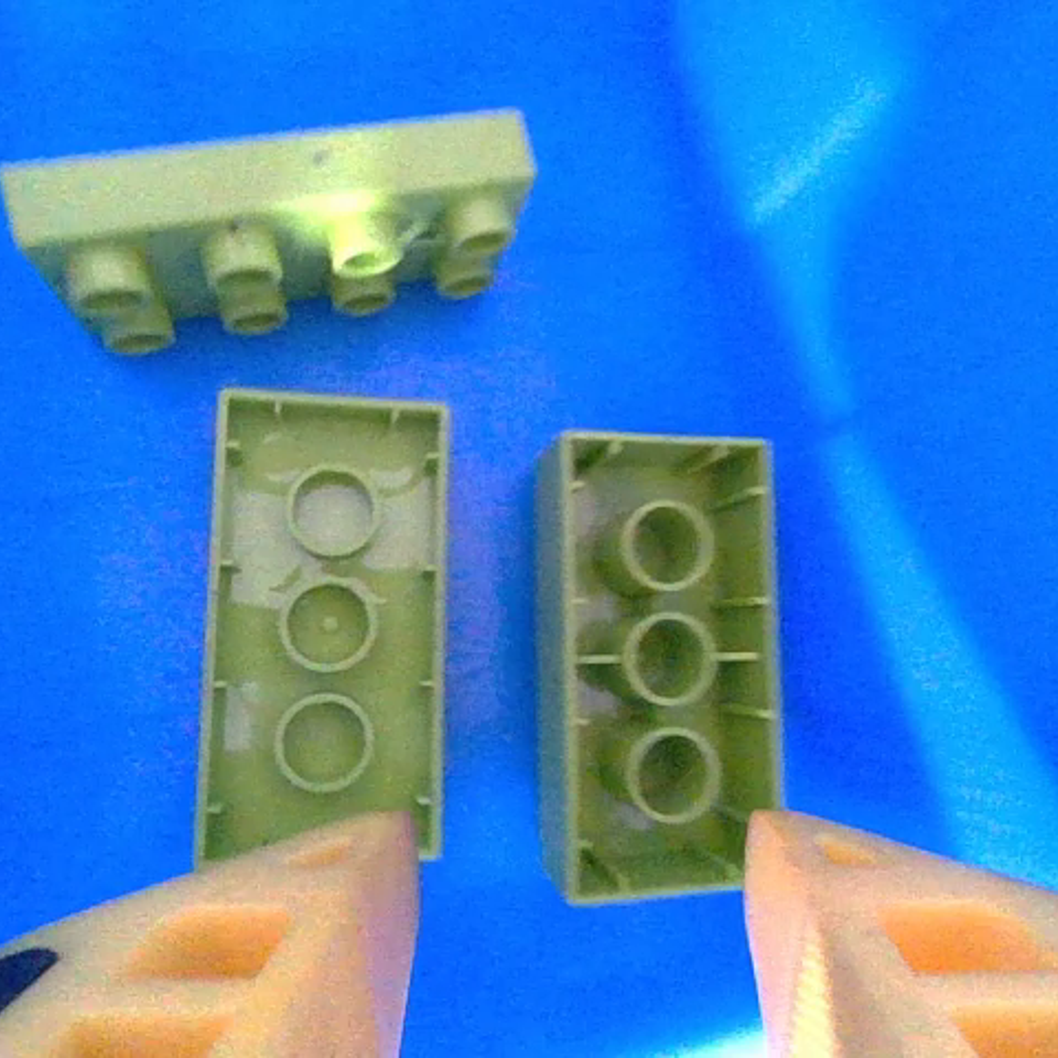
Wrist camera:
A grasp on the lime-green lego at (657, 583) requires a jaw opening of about 35 mm.
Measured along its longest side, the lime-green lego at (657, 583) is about 65 mm.
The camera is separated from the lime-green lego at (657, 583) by 127 mm.
